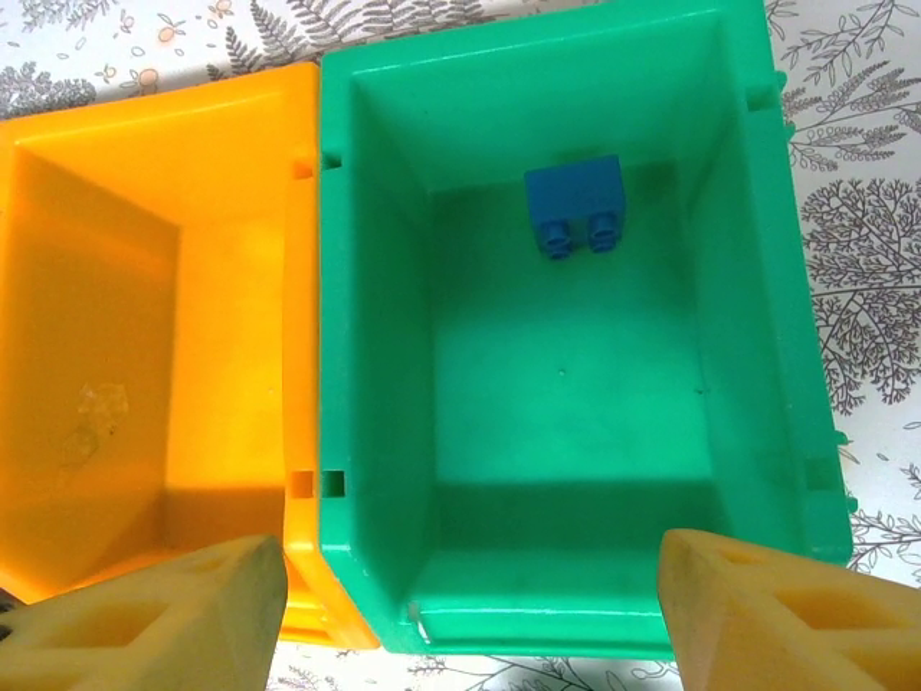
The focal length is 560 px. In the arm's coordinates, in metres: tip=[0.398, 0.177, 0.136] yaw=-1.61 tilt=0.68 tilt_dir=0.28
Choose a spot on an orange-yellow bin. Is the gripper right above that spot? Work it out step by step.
Orange-yellow bin: pixel (159, 215)
Going straight down, the gripper lands at: (546, 504)
Gap right in the picture ≈ -0.158 m
Gap up in the picture ≈ 0.121 m
Picture right, in the arm's axes = (cos(yaw), sin(yaw)) = (cos(-1.61), sin(-1.61)) = (-0.039, -0.999)
Picture up, in the arm's axes = (-sin(yaw), cos(yaw)) = (0.999, -0.039)
Move = gap right * picture right + gap up * picture up = -0.158 * (-0.039, -0.999) + 0.121 * (0.999, -0.039) = (0.127, 0.153) m
Target = tip + move = (0.398, 0.177) + (0.127, 0.153) = (0.525, 0.330) m
Length of the move = sqrt(0.127^2 + 0.153^2) = 0.199 m
Lined up (within 0.02 m)? 0.199 >= 0.02, so no
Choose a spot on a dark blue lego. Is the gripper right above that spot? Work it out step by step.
Dark blue lego: pixel (583, 190)
Going straight down, the gripper lands at: (546, 504)
Gap right in the picture ≈ 0.021 m
Gap up in the picture ≈ 0.104 m
Picture right, in the arm's axes = (cos(yaw), sin(yaw)) = (cos(-1.61), sin(-1.61)) = (-0.039, -0.999)
Picture up, in the arm's axes = (-sin(yaw), cos(yaw)) = (0.999, -0.039)
Move = gap right * picture right + gap up * picture up = 0.021 * (-0.039, -0.999) + 0.104 * (0.999, -0.039) = (0.103, -0.025) m
Target = tip + move = (0.398, 0.177) + (0.103, -0.025) = (0.501, 0.152) m
Length of the move = sqrt(0.103^2 + (-0.025)^2) = 0.106 m
Lined up (within 0.02 m)? 0.106 >= 0.02, so no
